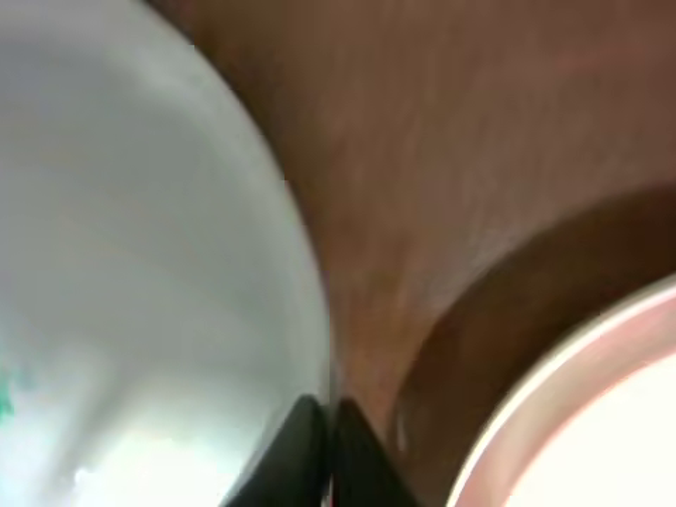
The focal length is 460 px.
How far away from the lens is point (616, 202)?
12.9 cm

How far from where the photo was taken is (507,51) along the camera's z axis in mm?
127

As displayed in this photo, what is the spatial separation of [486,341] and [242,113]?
9.6cm

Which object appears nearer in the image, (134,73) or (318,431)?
(318,431)

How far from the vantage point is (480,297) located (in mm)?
133

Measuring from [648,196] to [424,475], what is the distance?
0.339 feet

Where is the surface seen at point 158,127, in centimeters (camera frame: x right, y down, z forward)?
(-5.1, -3.6, 12.9)

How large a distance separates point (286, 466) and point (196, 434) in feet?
0.277

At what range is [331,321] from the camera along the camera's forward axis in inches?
5.40

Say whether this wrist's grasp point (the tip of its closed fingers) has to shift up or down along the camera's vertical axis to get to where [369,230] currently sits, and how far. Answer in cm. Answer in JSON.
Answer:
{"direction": "up", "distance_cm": 4.1}

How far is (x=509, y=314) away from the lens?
13.2 cm

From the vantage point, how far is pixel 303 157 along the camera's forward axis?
0.437 ft

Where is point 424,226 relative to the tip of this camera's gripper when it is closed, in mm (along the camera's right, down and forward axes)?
(28, -42, 38)

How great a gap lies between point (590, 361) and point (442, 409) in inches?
1.67

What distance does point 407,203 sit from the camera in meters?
0.133

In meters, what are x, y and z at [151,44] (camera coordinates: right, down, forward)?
(-0.053, -0.059, 0.126)

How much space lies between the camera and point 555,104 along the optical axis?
0.418 feet

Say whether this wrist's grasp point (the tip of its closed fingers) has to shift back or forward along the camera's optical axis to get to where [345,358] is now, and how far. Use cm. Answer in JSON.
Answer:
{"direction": "forward", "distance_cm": 4.3}

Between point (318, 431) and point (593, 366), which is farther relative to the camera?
point (593, 366)

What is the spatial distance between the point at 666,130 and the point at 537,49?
41 millimetres

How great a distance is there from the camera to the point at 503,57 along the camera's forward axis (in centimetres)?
12.7

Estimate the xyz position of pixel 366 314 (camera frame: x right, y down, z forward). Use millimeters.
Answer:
(8, 18, 136)

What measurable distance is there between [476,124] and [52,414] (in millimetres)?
157

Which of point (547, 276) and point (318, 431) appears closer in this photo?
point (318, 431)

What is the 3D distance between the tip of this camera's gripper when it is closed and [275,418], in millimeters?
44
